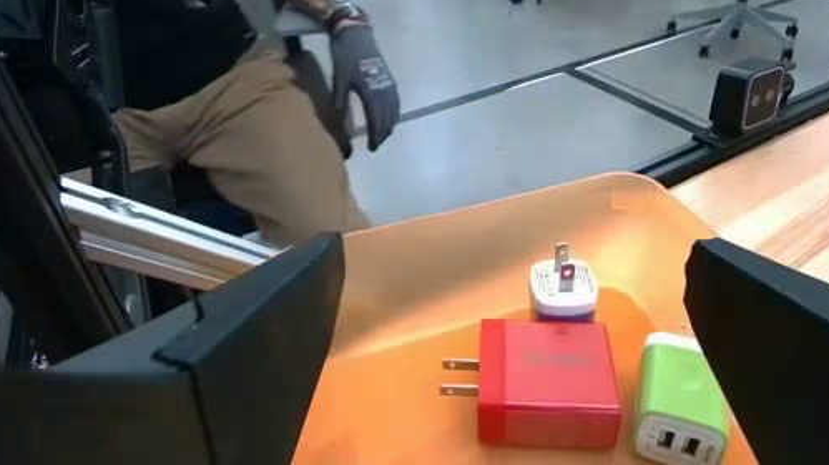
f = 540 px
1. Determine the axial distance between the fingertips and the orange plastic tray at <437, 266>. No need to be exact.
Something like 13 cm.
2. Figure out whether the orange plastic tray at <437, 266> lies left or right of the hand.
The answer is left.
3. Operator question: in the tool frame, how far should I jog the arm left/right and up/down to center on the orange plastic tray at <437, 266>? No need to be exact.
Go 2 cm left and 8 cm down.
